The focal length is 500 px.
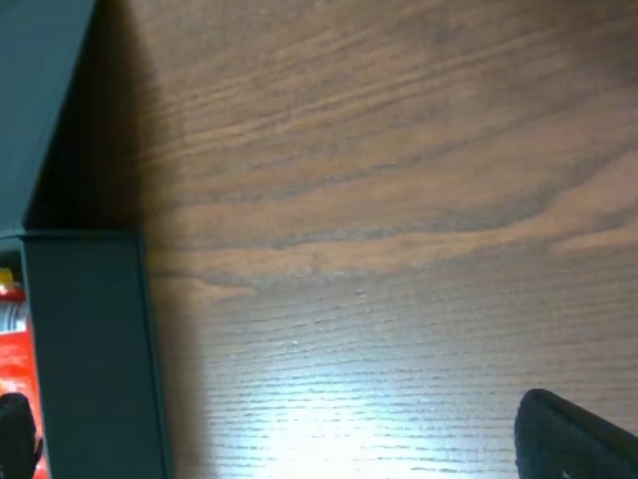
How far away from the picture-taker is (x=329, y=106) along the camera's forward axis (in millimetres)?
242

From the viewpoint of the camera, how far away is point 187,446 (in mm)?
275

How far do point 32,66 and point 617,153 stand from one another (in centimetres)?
28.3

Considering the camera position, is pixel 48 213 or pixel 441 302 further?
pixel 48 213

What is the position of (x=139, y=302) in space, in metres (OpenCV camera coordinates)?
(-0.102, 0.036, 0.273)

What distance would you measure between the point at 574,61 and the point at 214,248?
0.18 m

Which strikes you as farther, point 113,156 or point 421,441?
point 113,156

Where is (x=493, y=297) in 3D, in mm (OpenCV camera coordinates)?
(74, 25, 220)

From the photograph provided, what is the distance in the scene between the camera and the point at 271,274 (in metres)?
0.25

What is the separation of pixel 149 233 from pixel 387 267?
0.14 m

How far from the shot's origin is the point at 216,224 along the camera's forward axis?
26.4 cm

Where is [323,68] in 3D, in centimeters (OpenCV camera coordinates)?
(0.2, -8.3, 24.3)

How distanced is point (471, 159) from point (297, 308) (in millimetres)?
107

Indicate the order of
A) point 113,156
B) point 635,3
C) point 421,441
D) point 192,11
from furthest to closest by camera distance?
point 113,156
point 192,11
point 421,441
point 635,3

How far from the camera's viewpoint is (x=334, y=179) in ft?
0.79

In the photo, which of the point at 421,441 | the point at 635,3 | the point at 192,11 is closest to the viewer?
the point at 635,3

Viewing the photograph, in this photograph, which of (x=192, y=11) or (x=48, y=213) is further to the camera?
(x=48, y=213)

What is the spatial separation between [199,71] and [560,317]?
211mm

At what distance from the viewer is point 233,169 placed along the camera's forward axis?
26.0 centimetres

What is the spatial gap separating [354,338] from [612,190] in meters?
0.12

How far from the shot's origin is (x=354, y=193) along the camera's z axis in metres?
0.24

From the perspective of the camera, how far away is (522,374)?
21.7 cm

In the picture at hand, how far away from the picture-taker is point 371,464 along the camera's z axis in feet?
0.79
